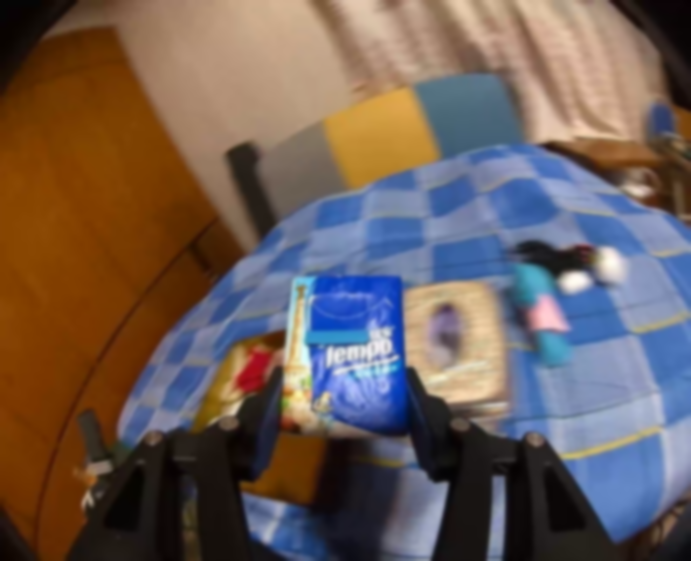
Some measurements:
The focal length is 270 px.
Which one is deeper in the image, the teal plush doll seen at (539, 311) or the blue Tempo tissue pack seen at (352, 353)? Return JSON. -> {"result": "teal plush doll"}
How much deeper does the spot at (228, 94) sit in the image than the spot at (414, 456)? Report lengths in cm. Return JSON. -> {"result_cm": 72.1}
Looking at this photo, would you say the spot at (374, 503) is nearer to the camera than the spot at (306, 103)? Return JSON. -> {"result": true}
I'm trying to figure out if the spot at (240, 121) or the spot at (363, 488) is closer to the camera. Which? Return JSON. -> {"result": "spot at (363, 488)"}
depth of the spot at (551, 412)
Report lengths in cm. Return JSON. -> {"result_cm": 21.1}
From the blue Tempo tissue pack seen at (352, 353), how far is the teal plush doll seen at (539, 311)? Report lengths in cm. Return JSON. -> {"result_cm": 29.9}
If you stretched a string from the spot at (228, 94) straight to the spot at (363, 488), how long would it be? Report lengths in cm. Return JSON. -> {"result_cm": 161.6}
